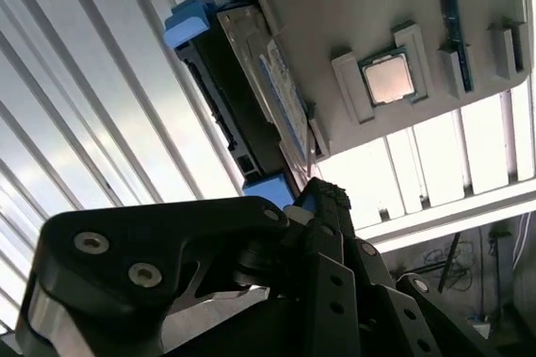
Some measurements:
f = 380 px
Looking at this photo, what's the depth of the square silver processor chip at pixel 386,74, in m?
0.277 m.
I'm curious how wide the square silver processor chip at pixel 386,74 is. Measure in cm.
3.1 cm.
